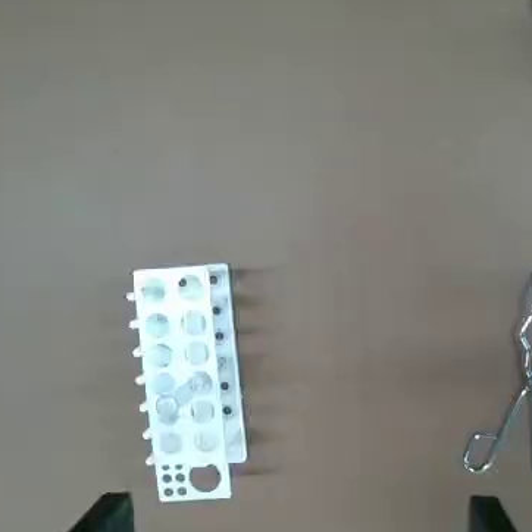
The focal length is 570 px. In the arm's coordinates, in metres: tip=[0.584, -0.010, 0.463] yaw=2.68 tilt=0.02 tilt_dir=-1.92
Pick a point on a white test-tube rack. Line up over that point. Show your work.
White test-tube rack: pixel (188, 384)
Where the gripper would land: (336, 319)
Gap right in the picture ≈ -0.136 m
Gap up in the picture ≈ -0.050 m
Picture right, in the arm's axes = (cos(yaw), sin(yaw)) = (cos(2.68), sin(2.68)) = (-0.895, 0.445)
Picture up, in the arm's axes = (-sin(yaw), cos(yaw)) = (-0.445, -0.895)
Move = gap right × picture right + gap up × picture up = -0.136 × (-0.895, 0.445) + (-0.050) × (-0.445, -0.895) = (0.144, -0.016) m
Goal = tip + move = (0.584, -0.010) + (0.144, -0.016) = (0.728, -0.026) m
Distance to move = √(0.144² + (-0.016)²) = 0.145 m
Lined up before the move (within 0.02 m)? 0.145 ≥ 0.02, so no
